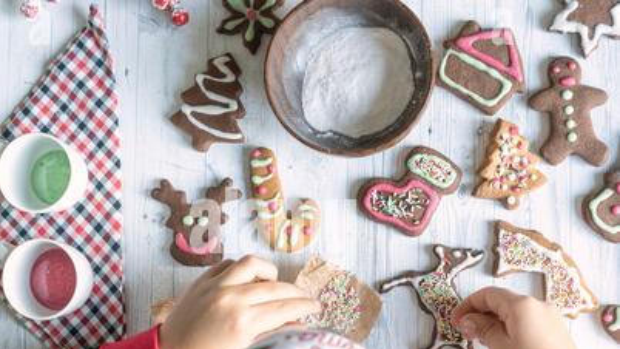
Guess the length of the candy cane cookie at (275, 209). [mm] No need to be exact.
96 mm

how wide is the candy cane cookie at (275, 209), more than 96 mm? Return a boolean.
false

